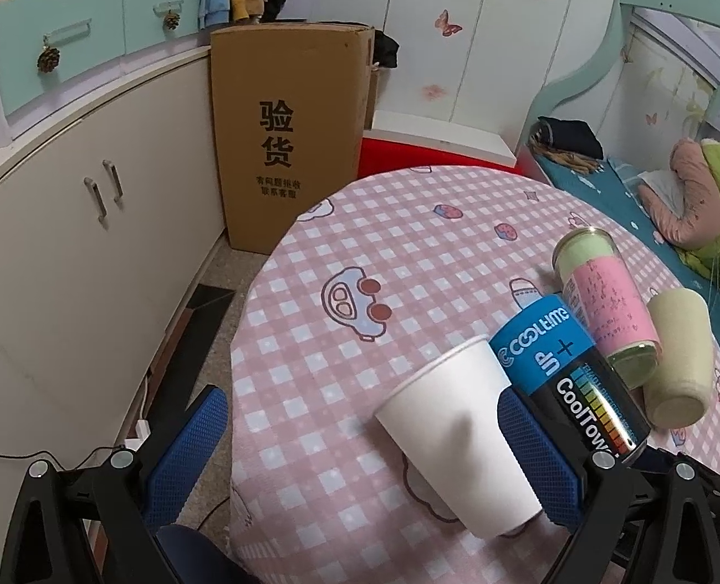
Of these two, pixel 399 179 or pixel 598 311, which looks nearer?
pixel 598 311

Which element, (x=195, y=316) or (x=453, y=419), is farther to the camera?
(x=195, y=316)

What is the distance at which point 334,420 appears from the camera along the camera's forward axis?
0.610ft

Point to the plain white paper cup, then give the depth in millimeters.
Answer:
(465,434), 132 millimeters

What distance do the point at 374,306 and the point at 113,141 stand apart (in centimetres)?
67.3

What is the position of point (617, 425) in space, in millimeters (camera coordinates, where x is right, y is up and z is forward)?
(131, -68, 126)

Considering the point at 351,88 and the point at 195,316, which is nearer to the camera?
the point at 351,88

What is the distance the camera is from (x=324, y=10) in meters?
1.113

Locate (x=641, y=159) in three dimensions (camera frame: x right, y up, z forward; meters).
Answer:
(1.610, 0.758, 1.334)

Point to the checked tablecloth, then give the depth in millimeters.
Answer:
[340, 246], 288 millimeters

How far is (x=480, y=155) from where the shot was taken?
1.276 metres

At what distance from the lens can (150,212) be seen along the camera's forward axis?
0.729 m

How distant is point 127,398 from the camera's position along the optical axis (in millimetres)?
720

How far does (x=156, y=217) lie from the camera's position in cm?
75.6

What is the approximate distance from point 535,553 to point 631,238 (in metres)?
0.451

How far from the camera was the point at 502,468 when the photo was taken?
124mm

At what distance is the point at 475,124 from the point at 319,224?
1510mm

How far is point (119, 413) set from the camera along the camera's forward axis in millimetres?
680

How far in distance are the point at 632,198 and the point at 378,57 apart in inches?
52.56
